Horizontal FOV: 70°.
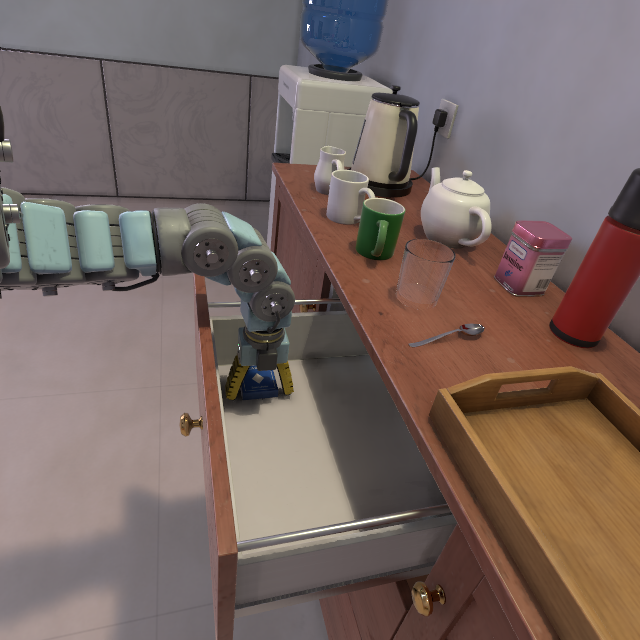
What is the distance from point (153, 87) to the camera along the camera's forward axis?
2.57 metres

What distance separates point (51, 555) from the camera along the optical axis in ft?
3.67

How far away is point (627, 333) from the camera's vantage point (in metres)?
0.76

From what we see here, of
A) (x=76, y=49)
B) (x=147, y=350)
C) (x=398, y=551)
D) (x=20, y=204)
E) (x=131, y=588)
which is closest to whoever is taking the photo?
(x=20, y=204)

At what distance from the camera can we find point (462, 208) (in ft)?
2.94

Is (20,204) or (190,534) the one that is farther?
(190,534)

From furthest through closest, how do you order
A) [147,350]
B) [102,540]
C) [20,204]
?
[147,350], [102,540], [20,204]

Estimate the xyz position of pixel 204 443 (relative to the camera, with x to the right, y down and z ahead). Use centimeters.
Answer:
(-16.0, 17.1, 63.3)

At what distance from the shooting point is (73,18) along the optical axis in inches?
91.15

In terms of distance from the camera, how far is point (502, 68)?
3.355 feet

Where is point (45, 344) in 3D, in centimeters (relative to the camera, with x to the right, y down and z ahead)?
(-103.0, 9.2, 171.4)

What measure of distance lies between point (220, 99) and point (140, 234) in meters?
2.47

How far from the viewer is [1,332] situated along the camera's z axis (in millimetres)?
1735

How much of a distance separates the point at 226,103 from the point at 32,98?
1028 mm

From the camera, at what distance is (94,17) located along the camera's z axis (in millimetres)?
2334

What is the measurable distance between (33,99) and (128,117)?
47.3 cm

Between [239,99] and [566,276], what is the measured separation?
2411 mm

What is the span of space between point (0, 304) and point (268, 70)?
1.90 meters

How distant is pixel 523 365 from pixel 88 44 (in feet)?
9.01

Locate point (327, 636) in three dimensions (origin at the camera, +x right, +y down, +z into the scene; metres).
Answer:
(0.017, 0.731, 1.055)

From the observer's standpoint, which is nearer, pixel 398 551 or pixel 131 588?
pixel 398 551

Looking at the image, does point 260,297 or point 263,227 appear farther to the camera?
point 263,227

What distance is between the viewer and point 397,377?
0.60m
